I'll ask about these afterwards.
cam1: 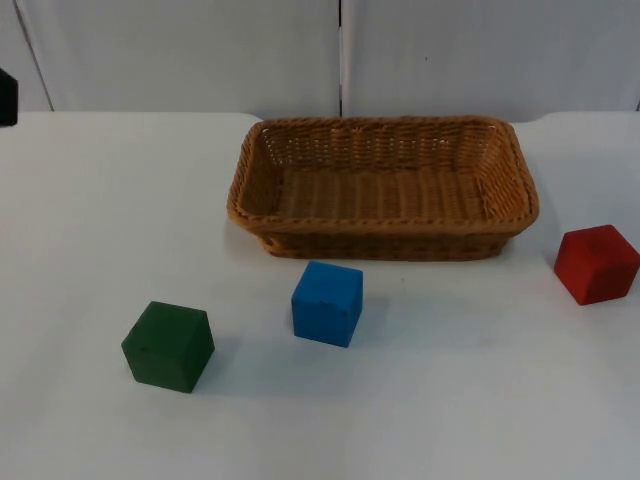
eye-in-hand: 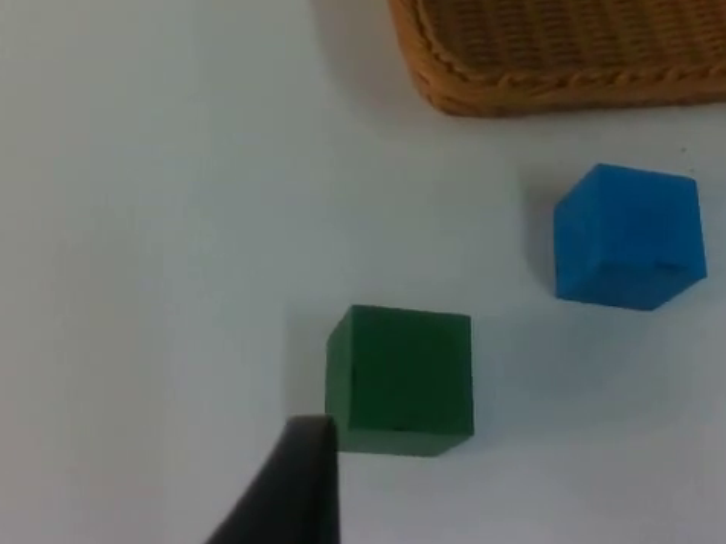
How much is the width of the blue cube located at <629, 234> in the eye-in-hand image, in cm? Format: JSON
{"estimate_cm": 6.7}
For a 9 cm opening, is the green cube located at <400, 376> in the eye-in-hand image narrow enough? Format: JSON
{"estimate": true}
